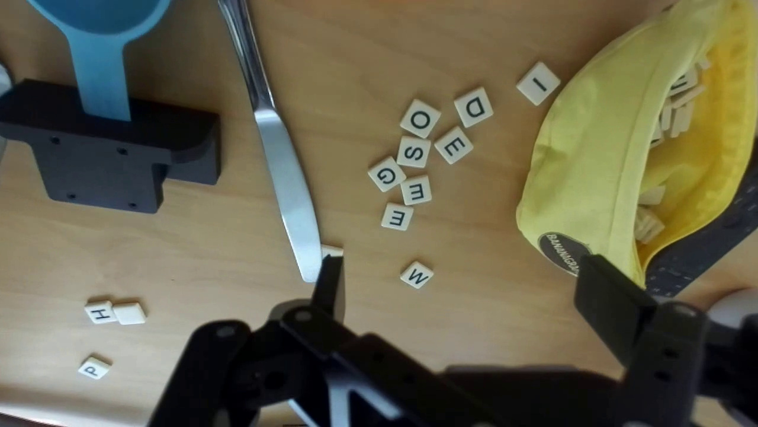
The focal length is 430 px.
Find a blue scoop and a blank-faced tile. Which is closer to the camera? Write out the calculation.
Blue scoop: at (98, 71), depth: about 20.4 cm
Blank-faced tile: at (129, 314), depth: about 33.4 cm
Compare the depths: 20.4 < 33.4
Closer to the camera: blue scoop
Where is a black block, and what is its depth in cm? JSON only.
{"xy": [112, 172], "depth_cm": 21.8}
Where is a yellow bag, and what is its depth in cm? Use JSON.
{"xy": [575, 153], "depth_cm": 24.8}
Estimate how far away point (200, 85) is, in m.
0.24
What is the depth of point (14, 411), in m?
0.40
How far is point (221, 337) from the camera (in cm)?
10.3
